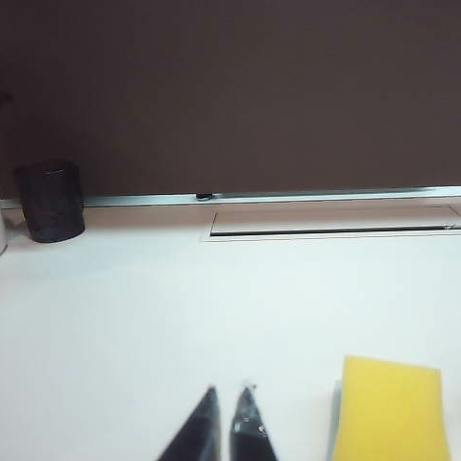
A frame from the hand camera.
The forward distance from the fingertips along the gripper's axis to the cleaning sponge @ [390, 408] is 12.1 cm.
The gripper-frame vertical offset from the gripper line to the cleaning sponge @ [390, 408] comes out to 14.9 cm down.
